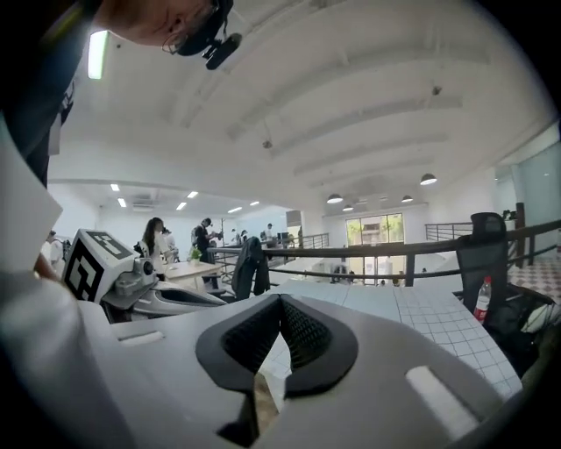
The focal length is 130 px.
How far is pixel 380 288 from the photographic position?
2.294 ft

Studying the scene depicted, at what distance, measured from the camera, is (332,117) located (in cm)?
225.3

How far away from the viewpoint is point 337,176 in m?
4.433

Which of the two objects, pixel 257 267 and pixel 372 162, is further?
pixel 372 162

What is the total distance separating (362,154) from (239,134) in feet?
11.078

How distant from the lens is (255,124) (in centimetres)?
230.2

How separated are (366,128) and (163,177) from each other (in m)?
4.381

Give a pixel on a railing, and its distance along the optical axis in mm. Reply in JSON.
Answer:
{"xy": [394, 253], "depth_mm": 808}

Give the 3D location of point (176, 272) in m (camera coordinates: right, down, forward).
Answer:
(-1.495, 0.654, 1.577)

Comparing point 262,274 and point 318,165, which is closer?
point 262,274

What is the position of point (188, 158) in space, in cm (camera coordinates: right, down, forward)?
(-175.7, -132.5, 209.2)

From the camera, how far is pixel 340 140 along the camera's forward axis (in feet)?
9.555

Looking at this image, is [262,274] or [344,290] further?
[262,274]

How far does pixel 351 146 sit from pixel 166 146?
4.272 m

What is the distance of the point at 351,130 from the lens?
8.263 feet

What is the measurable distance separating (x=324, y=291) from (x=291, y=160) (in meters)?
3.832

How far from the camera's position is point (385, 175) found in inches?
154.59

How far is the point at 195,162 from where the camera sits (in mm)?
2214
